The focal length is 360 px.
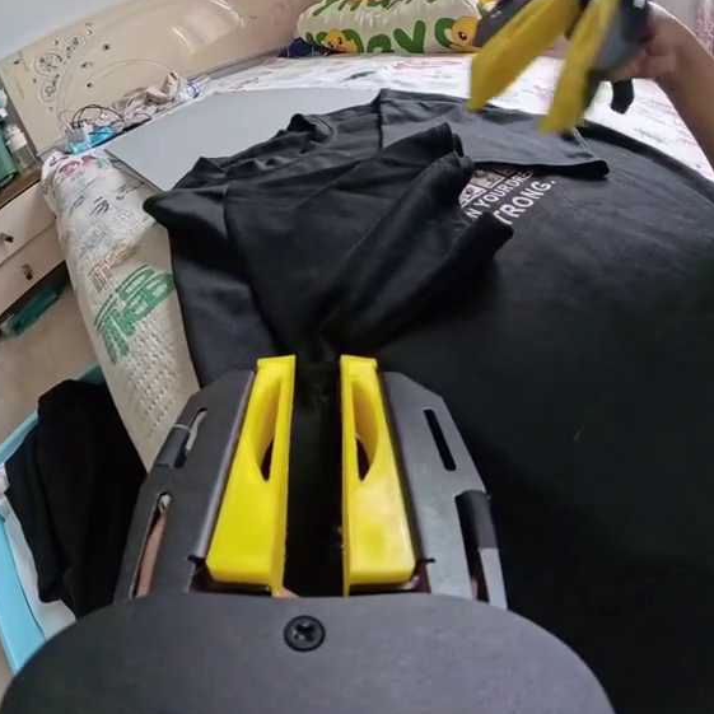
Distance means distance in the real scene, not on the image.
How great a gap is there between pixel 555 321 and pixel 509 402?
0.238ft

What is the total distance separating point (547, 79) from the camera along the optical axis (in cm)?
77.9

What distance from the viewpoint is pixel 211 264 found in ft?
1.034

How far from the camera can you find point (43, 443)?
18.00 inches

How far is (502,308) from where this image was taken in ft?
0.760

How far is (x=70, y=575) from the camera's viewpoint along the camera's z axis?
32.8 centimetres

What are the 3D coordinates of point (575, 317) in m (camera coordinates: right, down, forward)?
(0.149, -0.026, 0.218)

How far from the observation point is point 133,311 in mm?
324

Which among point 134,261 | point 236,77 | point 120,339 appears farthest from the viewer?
point 236,77

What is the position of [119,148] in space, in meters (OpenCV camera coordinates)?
(-0.790, -0.718, 0.910)

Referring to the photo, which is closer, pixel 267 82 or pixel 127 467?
pixel 127 467

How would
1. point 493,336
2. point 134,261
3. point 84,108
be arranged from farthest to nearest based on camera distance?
point 84,108 > point 134,261 > point 493,336

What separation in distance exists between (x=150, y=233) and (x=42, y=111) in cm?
204.0

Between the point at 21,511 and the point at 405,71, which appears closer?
the point at 21,511

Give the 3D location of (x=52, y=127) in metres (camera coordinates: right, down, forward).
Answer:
(-1.694, -1.330, 1.285)

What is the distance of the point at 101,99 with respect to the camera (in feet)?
4.617

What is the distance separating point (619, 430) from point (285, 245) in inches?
10.91

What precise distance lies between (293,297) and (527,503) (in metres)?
0.203

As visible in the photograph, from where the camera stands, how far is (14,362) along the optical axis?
118.5cm

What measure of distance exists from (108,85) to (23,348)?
5.284ft

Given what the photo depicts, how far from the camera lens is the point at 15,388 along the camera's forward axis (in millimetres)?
1084

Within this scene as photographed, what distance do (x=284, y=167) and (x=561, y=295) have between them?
0.377 m

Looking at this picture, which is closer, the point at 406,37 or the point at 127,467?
the point at 127,467
